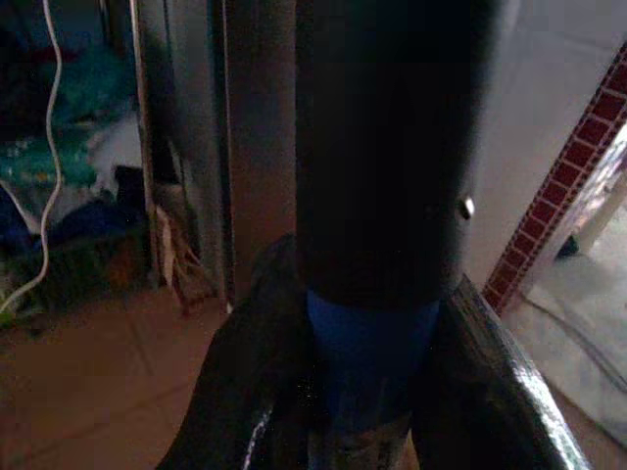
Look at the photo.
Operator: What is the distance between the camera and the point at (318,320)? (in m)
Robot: Somewhere near 0.062 m.
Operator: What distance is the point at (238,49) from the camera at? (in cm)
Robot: About 61.2 cm.
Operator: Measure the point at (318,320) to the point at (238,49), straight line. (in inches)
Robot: Roughly 25.0 in.
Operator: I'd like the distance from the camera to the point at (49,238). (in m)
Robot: Somewhere near 0.849 m.
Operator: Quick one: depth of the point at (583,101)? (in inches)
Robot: Roughly 30.9 in from the viewpoint.
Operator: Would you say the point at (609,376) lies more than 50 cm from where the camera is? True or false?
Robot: true
